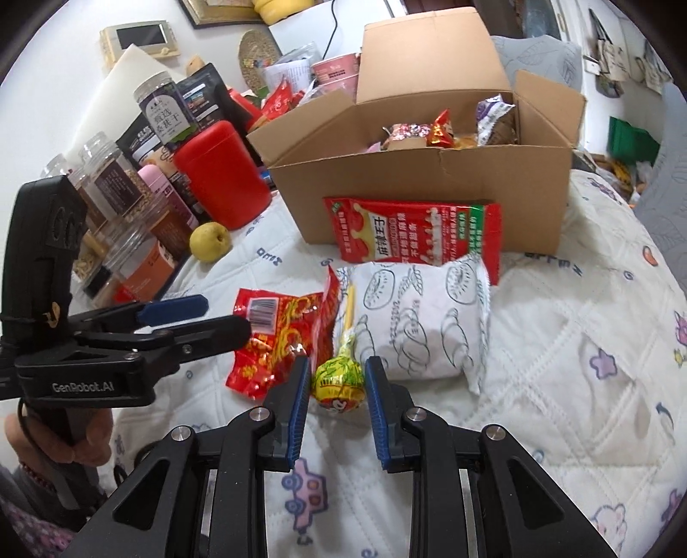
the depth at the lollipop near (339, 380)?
10.9 centimeters.

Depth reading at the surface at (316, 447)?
13.7 centimeters.

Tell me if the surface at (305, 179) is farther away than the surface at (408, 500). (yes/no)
Yes.

